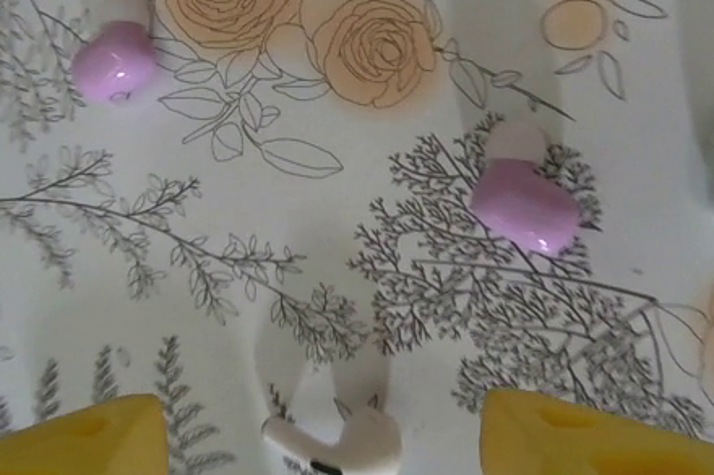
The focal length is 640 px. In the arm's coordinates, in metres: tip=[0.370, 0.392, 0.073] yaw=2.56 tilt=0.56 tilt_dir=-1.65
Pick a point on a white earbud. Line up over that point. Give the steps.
White earbud: pixel (369, 449)
Going straight down, the gripper lands at: (390, 347)
Error right in the picture ≈ -0.003 m
Error up in the picture ≈ -0.021 m
Picture right, in the arm's axes = (cos(yaw), sin(yaw)) = (cos(2.56), sin(2.56)) = (-0.836, 0.549)
Picture up, in the arm's axes = (-sin(yaw), cos(yaw)) = (-0.549, -0.836)
Move = error right × picture right + error up × picture up = -0.003 × (-0.836, 0.549) + (-0.021) × (-0.549, -0.836) = (0.014, 0.016) m
Goal = tip + move = (0.370, 0.392) + (0.014, 0.016) = (0.384, 0.408) m
Distance to move = √(0.014² + 0.016²) = 0.021 m
Lined up to begin with (within 0.02 m)? 0.021 ≥ 0.02, so no
